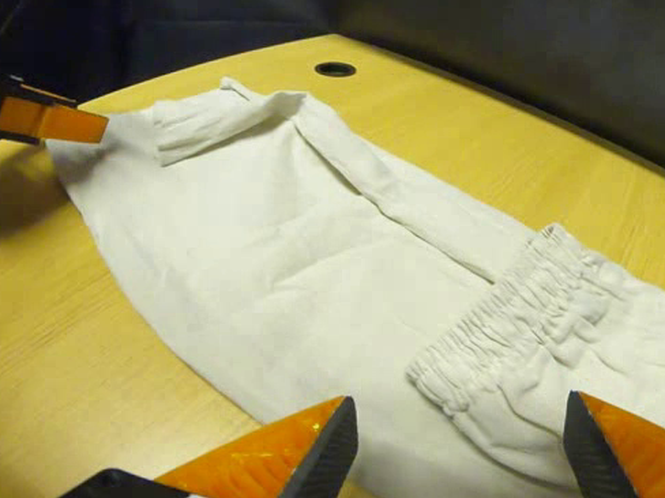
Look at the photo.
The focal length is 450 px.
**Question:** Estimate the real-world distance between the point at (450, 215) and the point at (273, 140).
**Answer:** 18.3 centimeters

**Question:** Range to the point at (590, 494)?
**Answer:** 9.2 centimeters

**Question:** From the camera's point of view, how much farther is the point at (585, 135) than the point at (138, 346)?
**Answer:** 23.1 centimeters

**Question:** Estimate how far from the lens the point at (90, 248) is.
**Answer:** 29.7 centimeters

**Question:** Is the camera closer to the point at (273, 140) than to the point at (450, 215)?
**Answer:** no

